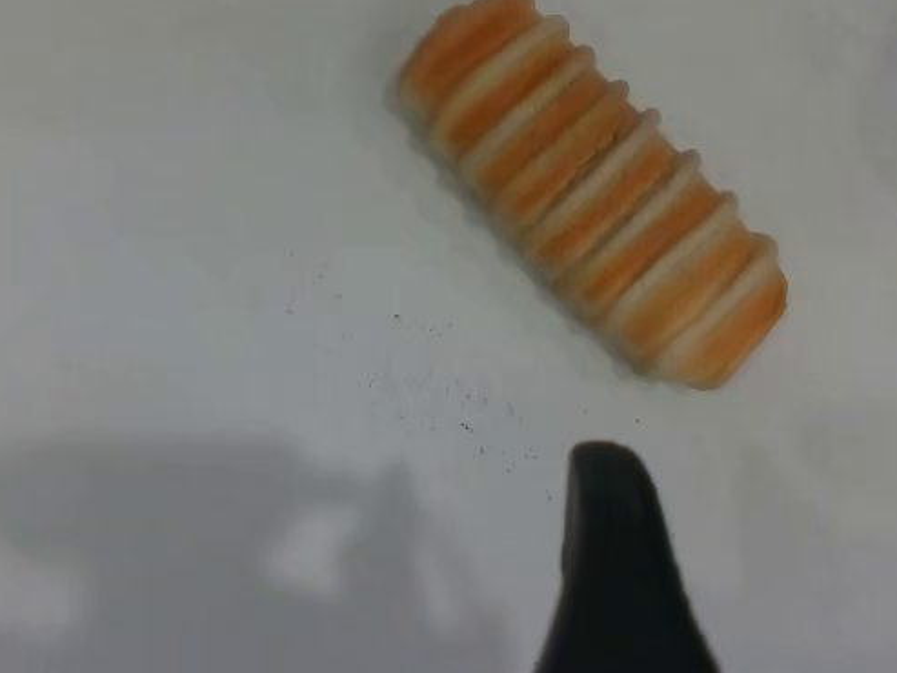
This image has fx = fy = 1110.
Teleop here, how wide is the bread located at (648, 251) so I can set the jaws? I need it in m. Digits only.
0.052
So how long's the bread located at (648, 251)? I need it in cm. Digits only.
13.1
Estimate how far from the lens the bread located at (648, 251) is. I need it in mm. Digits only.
314
